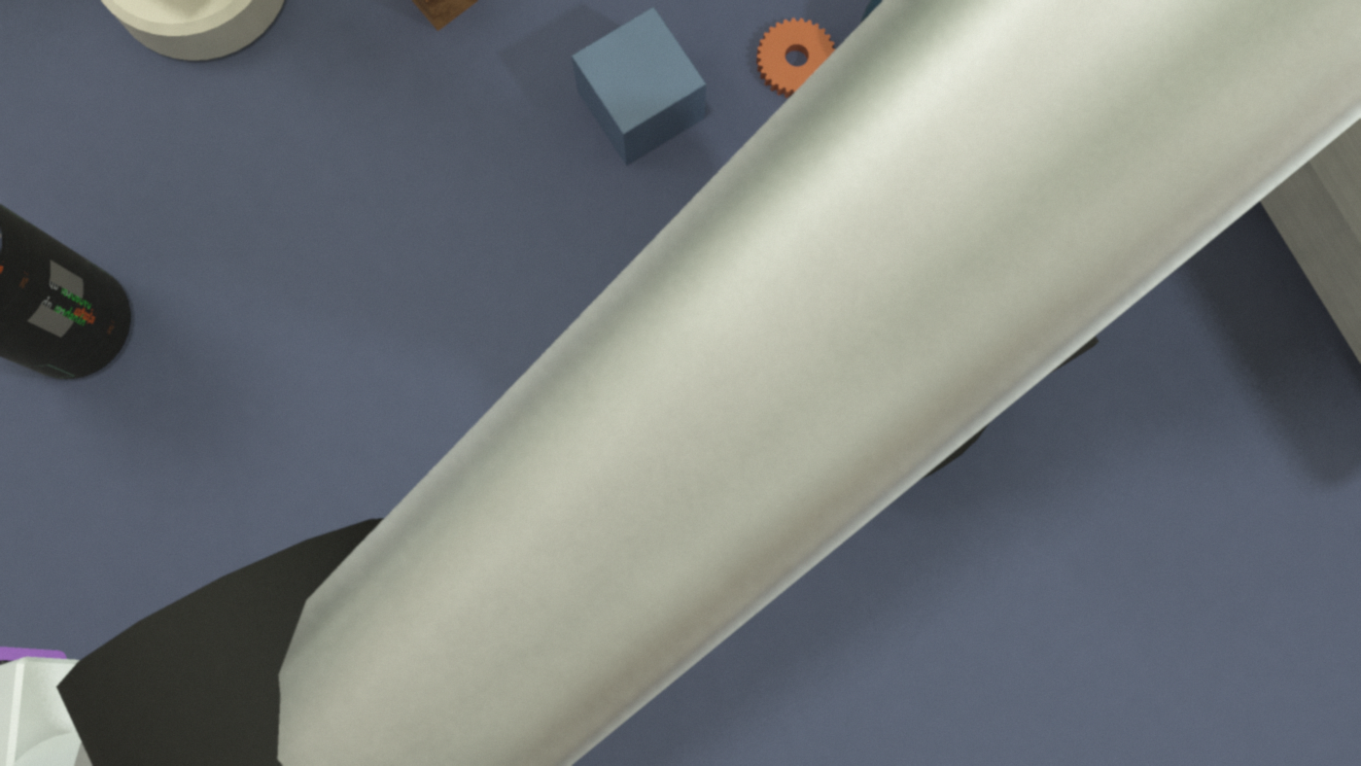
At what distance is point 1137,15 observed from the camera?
200mm

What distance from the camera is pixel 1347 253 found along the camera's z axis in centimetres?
58.7

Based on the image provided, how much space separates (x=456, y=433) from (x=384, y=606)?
353 mm

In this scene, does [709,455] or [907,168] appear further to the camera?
[709,455]

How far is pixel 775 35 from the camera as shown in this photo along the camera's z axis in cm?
65.6

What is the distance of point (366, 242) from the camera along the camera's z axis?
2.119 ft

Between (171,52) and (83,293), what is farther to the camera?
(171,52)

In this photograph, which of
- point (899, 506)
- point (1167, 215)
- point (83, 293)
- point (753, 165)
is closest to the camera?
point (1167, 215)

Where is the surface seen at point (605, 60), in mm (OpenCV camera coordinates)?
(-33, -140, 617)

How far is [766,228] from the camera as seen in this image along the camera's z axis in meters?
0.233

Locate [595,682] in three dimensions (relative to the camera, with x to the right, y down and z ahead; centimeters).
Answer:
(-1.6, 5.7, 27.2)

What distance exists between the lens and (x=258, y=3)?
63.9 cm

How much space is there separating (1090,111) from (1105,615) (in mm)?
454

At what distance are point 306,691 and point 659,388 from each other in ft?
0.358

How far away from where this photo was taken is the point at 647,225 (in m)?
0.648

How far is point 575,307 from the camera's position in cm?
64.1

